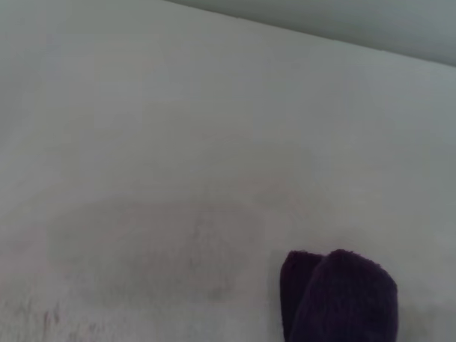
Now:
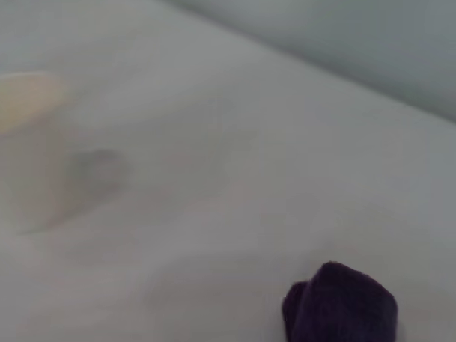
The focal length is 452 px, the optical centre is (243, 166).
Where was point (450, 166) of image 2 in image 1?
[225, 64]
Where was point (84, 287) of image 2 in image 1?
out of view
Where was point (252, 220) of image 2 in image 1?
[33, 172]
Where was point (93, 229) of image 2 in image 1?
out of view
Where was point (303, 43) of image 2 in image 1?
out of view
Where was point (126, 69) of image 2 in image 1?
out of view
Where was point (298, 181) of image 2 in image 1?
[77, 118]
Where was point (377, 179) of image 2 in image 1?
[157, 96]
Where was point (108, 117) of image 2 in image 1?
out of view
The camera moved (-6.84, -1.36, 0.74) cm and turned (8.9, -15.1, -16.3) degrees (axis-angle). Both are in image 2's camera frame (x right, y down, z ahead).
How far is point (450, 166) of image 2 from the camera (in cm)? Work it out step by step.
Match in image 1: (225, 64)
Lens distortion: small
Corrected for the turn = (225, 64) rotated by (-8.9, 15.1, 16.3) degrees = (364, 149)
Parallax in x = 364 - 450 = -86 px
Pixels from centre = 364 - 243 = 121 px
Depth = (focal length * move right - pixels from centre * move ahead) / parallax = (452 * (-6.84) - 121 * 0.74) / (-86) = (-3091.68 - 89.54) / (-86) = -3181.22 / (-86) = 37.0 cm
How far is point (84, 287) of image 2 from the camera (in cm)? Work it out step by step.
Match in image 1: out of view, so can't triangulate
Depth ~ 29.7 cm
